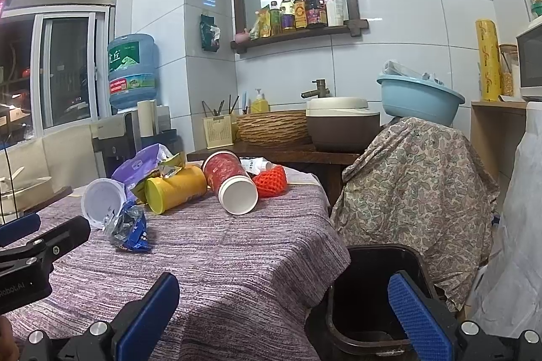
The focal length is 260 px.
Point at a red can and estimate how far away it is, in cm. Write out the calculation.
Position in the image: (232, 185)
Edges: (214, 192), (246, 173)
Size in the image = √((246 − 214)² + (192 − 173)²) = 37 px
Physical size ≈ 6.3 cm
Depth = focal length × physical size / size in the image = 260 × 6.3 / 37 = 44.3 cm
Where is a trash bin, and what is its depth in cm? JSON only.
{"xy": [363, 346], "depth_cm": 33.2}
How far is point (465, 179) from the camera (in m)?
0.681
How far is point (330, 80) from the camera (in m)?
1.200
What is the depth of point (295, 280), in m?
0.322
